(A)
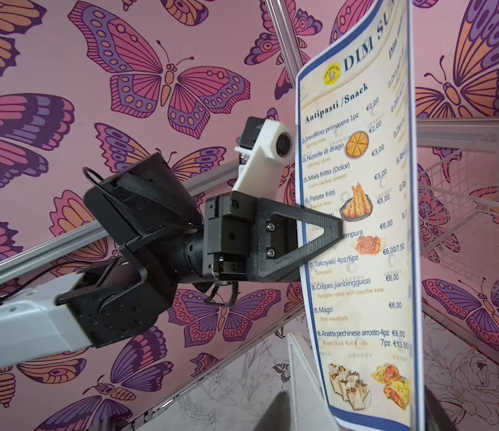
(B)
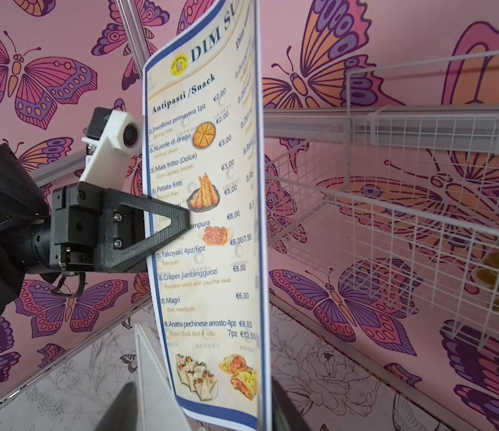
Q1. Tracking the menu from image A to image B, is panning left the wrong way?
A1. no

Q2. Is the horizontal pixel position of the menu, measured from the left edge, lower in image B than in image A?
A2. yes

